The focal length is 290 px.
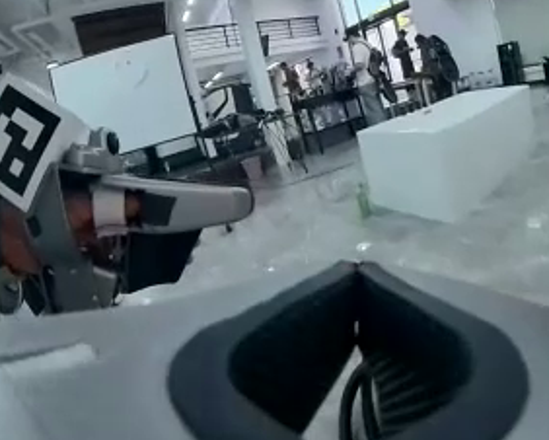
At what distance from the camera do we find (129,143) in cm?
249.6

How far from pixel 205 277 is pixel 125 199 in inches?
73.55

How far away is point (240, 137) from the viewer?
4350 millimetres

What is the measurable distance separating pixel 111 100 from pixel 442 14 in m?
5.302

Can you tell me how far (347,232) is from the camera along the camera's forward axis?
190.2 centimetres

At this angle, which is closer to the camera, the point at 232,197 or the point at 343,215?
the point at 232,197

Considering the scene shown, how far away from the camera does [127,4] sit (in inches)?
120.90

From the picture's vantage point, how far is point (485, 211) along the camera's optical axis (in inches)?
57.23

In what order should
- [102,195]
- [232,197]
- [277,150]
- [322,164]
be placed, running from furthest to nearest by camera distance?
[277,150] → [322,164] → [232,197] → [102,195]

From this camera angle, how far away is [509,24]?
10.645 feet

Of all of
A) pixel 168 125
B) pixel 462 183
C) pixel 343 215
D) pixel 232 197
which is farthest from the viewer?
pixel 168 125

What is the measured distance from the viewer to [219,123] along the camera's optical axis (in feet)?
9.740

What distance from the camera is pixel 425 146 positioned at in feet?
4.615

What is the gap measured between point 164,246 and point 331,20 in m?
5.568

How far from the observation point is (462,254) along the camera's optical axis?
1.263 m

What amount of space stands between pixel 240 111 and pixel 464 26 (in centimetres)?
428.0

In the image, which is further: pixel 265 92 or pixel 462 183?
pixel 265 92

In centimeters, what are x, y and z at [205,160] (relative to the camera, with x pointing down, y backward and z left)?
(-84.2, -445.2, 105.1)

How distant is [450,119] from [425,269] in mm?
882

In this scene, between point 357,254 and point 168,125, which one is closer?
point 357,254

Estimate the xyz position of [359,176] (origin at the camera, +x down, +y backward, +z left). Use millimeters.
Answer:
(-404, -2783, -816)

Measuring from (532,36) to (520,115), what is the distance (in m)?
3.822

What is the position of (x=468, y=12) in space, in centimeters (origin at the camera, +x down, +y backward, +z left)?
(-350.1, -343.8, -332.1)
